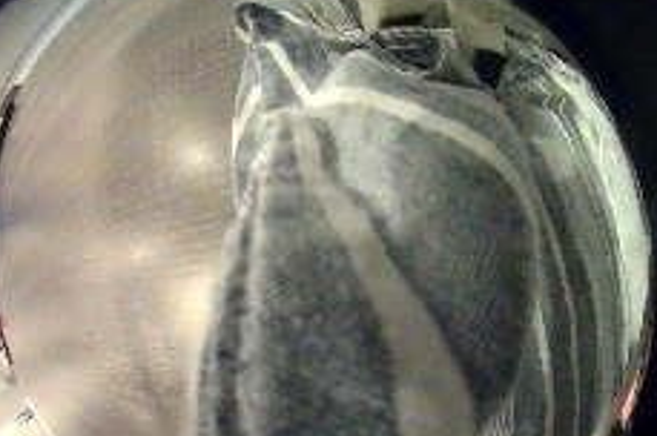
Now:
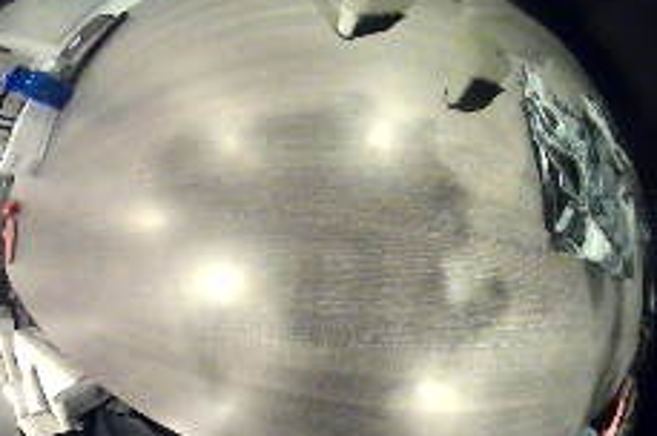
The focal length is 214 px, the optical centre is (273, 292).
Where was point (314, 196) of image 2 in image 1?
out of view
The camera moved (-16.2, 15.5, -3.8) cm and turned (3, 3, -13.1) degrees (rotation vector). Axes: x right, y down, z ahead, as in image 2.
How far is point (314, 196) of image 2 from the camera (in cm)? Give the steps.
Match in image 1: out of view, so can't triangulate
Estimated depth ≈ 14.7 cm
